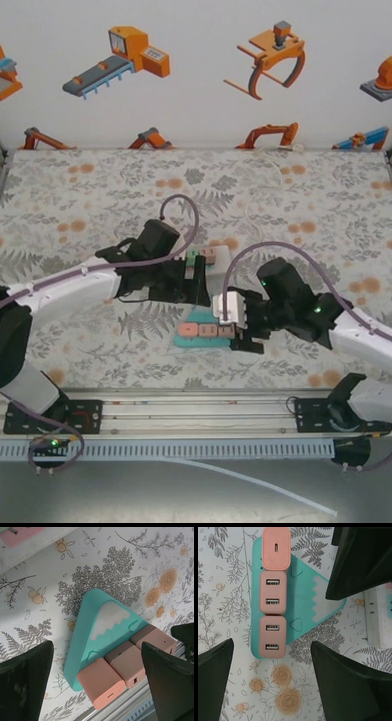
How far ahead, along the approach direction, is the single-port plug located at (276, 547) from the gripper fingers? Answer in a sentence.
The forward distance from the fingertips along the approach axis to the single-port plug located at (276, 547) is 2.8 inches.
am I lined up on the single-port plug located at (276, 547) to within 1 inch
No.
